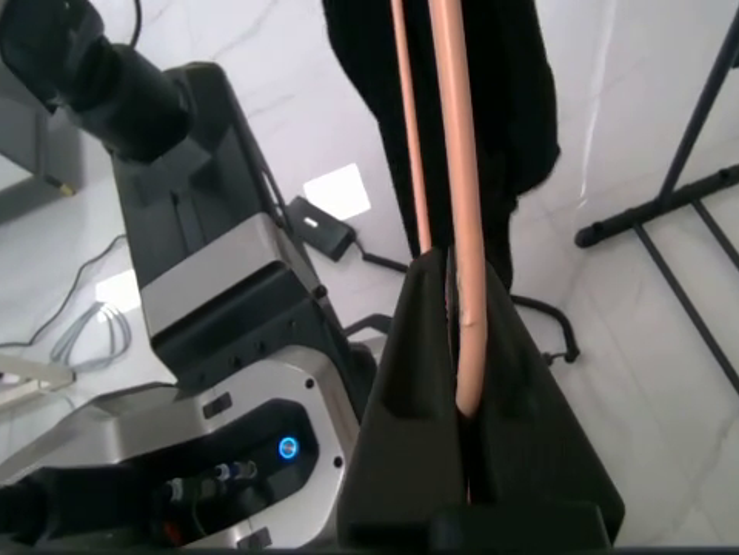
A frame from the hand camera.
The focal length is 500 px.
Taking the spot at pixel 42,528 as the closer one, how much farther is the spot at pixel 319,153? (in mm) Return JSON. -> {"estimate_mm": 1188}
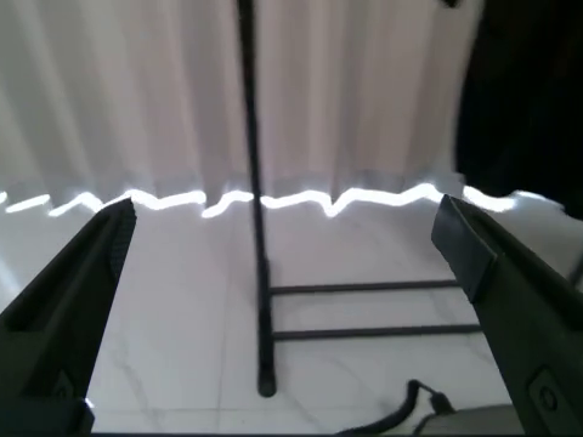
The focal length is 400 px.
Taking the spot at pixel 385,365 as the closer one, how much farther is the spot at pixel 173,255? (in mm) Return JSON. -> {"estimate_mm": 239}
